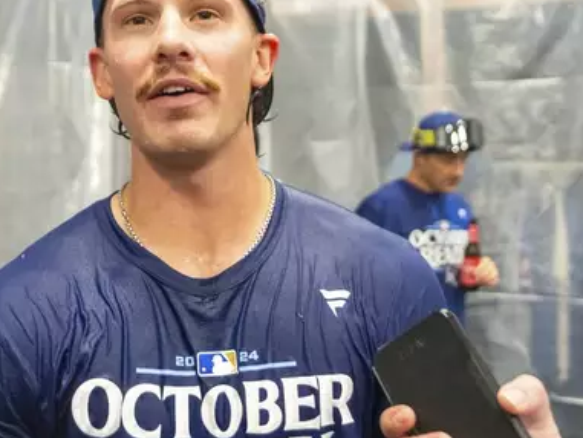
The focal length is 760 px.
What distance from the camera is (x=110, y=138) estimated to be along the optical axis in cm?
203

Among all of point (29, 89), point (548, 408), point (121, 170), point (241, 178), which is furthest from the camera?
point (121, 170)

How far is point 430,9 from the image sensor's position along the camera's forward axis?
2412 millimetres

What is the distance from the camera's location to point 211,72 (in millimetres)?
849

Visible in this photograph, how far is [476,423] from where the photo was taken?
548mm

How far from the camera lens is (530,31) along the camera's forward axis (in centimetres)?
230

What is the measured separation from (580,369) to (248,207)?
170cm

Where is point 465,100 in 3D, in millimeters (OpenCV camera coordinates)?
(526, -360, 2374)

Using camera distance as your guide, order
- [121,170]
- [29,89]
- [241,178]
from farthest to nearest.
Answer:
[121,170] → [29,89] → [241,178]

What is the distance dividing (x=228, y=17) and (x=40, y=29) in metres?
1.03

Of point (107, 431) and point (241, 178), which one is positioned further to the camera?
point (241, 178)

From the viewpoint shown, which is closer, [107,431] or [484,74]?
[107,431]

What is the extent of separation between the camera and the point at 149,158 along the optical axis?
869mm

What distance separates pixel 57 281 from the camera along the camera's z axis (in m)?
0.80

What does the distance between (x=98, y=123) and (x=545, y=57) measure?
1.30 metres

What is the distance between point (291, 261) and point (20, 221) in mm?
1017

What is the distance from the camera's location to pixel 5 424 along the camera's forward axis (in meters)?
0.76

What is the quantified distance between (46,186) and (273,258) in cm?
106

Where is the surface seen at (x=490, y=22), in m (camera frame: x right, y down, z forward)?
(0.59, -0.59, 2.34)

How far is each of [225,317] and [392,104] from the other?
5.81 feet

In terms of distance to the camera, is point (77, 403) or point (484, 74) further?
point (484, 74)

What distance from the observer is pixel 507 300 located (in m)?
2.35

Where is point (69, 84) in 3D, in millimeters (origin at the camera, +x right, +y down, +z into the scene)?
(-550, -332, 1850)
